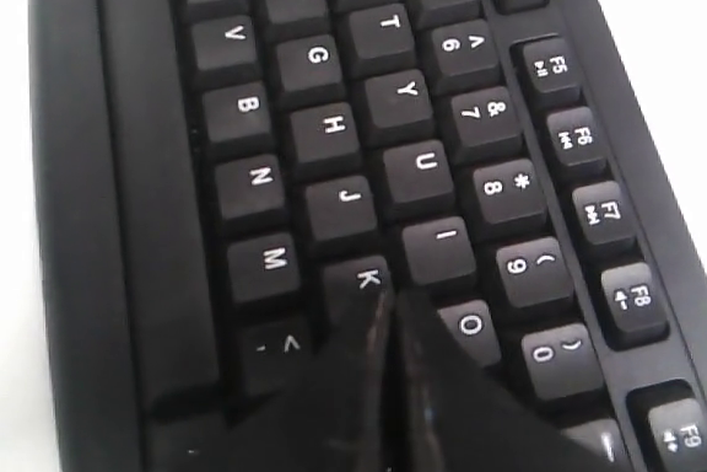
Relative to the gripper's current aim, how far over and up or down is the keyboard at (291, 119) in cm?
2.3 centimetres left; 4.1 centimetres up
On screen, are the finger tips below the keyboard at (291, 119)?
yes
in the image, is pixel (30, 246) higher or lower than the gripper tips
higher
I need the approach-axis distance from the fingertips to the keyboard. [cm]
3.7 centimetres
